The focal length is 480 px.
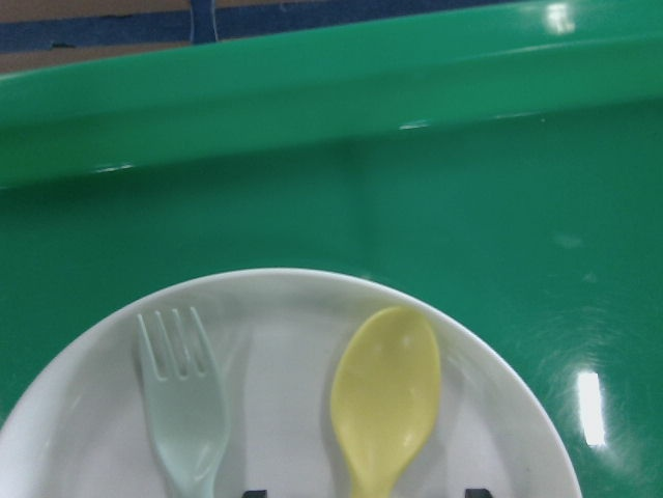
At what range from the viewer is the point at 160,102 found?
128mm

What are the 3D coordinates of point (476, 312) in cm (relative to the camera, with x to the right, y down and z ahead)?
(4.8, 2.1, 16.1)

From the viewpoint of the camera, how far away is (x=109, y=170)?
0.507 ft

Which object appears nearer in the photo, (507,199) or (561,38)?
(561,38)

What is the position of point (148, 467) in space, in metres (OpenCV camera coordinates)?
(-0.058, 0.069, 0.152)

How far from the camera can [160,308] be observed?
14.5 cm

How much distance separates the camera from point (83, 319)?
6.17 inches

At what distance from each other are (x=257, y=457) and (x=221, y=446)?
1.2 centimetres

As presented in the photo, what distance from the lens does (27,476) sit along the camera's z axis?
0.145m

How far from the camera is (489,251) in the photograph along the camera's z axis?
0.160 m

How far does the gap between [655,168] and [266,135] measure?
129 millimetres

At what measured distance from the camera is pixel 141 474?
0.500 ft

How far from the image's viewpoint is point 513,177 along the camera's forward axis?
159 mm

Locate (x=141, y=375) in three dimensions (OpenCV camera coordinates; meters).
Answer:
(-0.060, 0.039, 0.151)

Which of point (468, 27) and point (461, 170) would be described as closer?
point (468, 27)

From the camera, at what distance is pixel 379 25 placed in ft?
0.412

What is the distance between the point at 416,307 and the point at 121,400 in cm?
9.7

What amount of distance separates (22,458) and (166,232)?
80 mm

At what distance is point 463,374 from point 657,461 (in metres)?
0.077

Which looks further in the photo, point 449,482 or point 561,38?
point 449,482

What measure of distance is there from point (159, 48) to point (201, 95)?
1.71 inches
